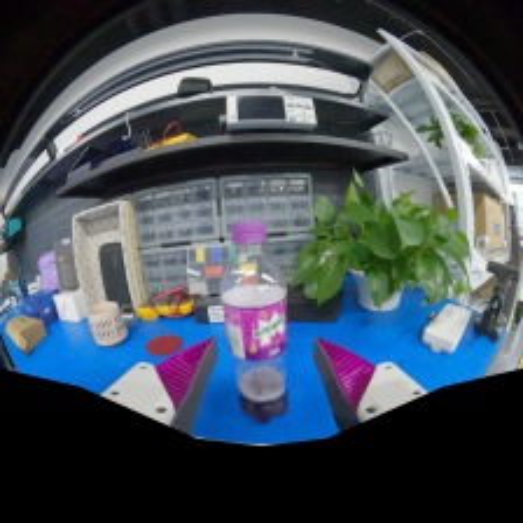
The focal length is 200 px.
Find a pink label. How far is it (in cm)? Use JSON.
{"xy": [257, 335], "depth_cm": 16.2}
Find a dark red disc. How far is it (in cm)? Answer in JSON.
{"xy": [166, 344], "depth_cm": 38.4}
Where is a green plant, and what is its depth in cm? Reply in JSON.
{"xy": [349, 241], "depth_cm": 35.6}
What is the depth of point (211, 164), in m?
0.621
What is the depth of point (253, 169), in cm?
70.2
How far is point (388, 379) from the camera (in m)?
0.075
